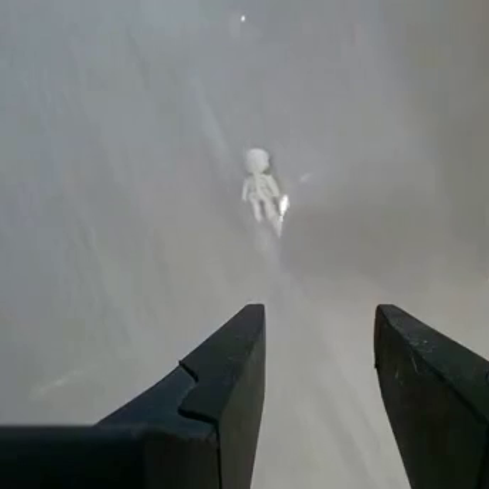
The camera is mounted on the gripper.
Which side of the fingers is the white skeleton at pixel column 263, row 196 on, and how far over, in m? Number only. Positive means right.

-0.022

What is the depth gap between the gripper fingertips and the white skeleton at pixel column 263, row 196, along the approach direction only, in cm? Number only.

12.2

